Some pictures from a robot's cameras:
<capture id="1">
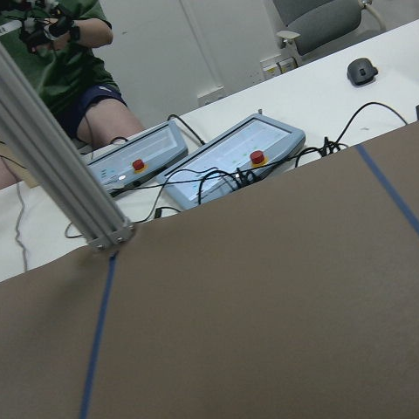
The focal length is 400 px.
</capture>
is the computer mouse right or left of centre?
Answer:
right
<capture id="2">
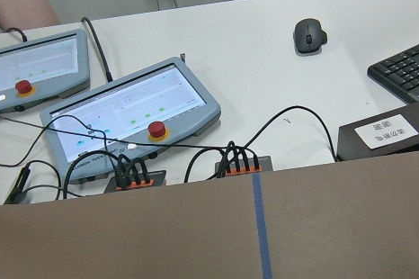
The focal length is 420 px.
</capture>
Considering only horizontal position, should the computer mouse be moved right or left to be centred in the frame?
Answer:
left
